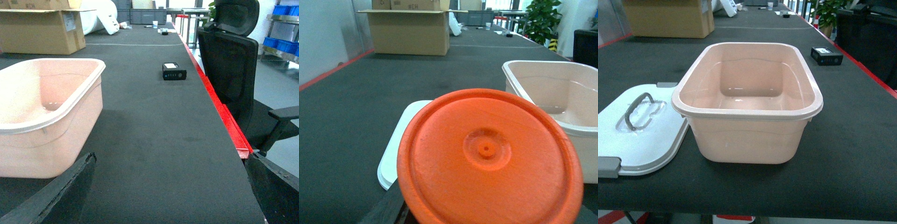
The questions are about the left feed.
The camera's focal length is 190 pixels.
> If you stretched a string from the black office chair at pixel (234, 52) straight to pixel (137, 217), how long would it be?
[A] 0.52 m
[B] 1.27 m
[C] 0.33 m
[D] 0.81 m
[D] 0.81 m
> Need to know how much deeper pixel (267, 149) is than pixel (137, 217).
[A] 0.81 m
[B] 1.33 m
[A] 0.81 m
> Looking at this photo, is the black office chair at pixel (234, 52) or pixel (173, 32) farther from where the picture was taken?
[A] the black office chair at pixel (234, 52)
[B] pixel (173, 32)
[B] pixel (173, 32)
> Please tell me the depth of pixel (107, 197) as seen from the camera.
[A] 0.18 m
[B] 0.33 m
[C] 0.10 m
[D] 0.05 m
[B] 0.33 m
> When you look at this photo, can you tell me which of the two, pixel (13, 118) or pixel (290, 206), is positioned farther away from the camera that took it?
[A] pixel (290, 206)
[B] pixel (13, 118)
[B] pixel (13, 118)
